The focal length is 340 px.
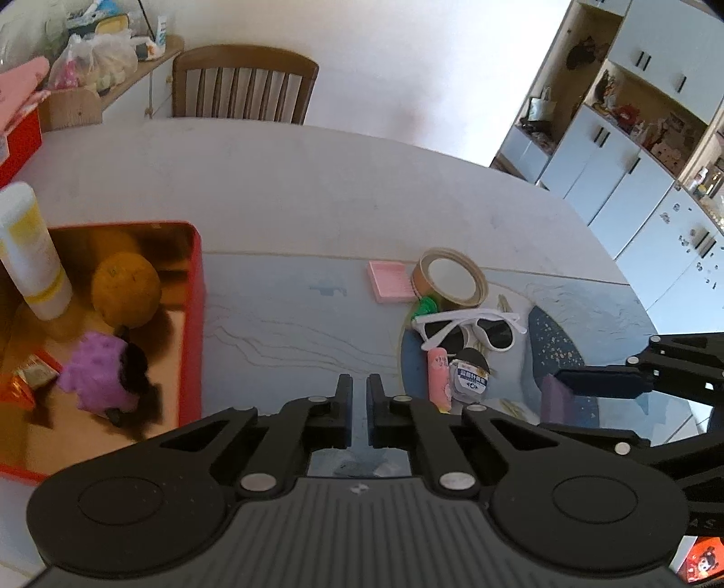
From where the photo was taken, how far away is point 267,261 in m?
0.297

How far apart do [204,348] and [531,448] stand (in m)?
0.221

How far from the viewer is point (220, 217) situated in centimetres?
31.7

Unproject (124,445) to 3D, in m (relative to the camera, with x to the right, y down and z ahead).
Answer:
(-0.152, 0.093, 0.166)

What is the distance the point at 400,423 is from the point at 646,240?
7.435 ft

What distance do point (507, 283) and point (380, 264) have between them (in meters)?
0.166

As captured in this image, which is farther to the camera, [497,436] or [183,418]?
[183,418]

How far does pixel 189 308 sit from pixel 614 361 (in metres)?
0.476

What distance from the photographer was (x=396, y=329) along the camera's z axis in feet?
0.946

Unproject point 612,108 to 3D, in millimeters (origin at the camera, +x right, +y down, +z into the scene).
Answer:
(1946, -1483, 1725)

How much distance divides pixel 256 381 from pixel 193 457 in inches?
6.52

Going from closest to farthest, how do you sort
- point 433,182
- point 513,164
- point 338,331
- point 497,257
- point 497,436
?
point 497,436 < point 338,331 < point 497,257 < point 433,182 < point 513,164

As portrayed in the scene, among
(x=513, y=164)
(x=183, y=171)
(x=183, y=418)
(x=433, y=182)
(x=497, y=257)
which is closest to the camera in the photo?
(x=183, y=418)

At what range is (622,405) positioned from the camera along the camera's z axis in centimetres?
30.5

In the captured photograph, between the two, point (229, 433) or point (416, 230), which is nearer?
point (229, 433)

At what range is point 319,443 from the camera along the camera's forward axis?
0.098 metres

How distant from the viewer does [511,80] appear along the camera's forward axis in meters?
1.020

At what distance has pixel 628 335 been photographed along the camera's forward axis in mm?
401

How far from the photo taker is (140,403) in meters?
0.187

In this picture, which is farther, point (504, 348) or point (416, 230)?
point (416, 230)

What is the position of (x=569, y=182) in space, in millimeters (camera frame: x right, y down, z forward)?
(1572, -888, 2064)

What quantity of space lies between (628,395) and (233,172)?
1.418 ft

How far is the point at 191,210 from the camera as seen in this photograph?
0.313m
